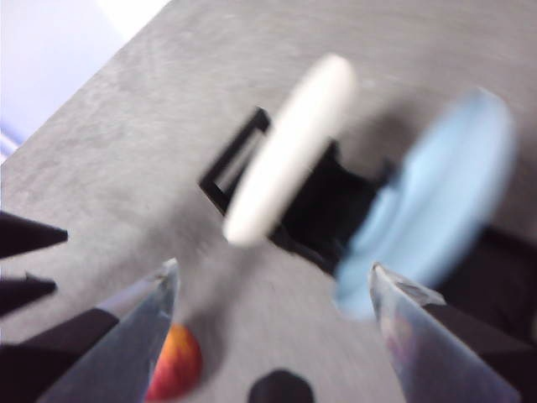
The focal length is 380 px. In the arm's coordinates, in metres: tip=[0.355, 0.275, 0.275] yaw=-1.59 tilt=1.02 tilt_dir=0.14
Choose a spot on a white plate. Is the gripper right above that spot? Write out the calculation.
White plate: at (289, 147)
Where the gripper would land: (341, 396)
Offset right in the picture ≈ -0.008 m
Offset up in the picture ≈ 0.132 m
Picture right, in the arm's axes = (cos(yaw), sin(yaw)) = (cos(-1.59), sin(-1.59)) = (-0.019, -1.000)
Picture up, in the arm's axes = (-sin(yaw), cos(yaw)) = (1.000, -0.019)
Move = offset right × picture right + offset up × picture up = -0.008 × (-0.019, -1.000) + 0.132 × (1.000, -0.019) = (0.132, 0.005) m
New position = tip + move = (0.355, 0.275) + (0.132, 0.005) = (0.487, 0.280) m
Length of the move = √(0.132² + 0.005²) = 0.132 m
Lined up (within 0.02 m)? 0.132 ≥ 0.02, so no
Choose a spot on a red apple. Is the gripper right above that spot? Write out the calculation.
Red apple: at (177, 365)
Where the gripper would land: (341, 396)
Offset right in the picture ≈ -0.138 m
Offset up in the picture ≈ 0.021 m
Picture right, in the arm's axes = (cos(yaw), sin(yaw)) = (cos(-1.59), sin(-1.59)) = (-0.019, -1.000)
Picture up, in the arm's axes = (-sin(yaw), cos(yaw)) = (1.000, -0.019)
Move = offset right × picture right + offset up × picture up = -0.138 × (-0.019, -1.000) + 0.021 × (1.000, -0.019) = (0.024, 0.138) m
New position = tip + move = (0.355, 0.275) + (0.024, 0.138) = (0.379, 0.413) m
Length of the move = √(0.024² + 0.138²) = 0.140 m
Lined up (within 0.02 m)? 0.140 ≥ 0.02, so no
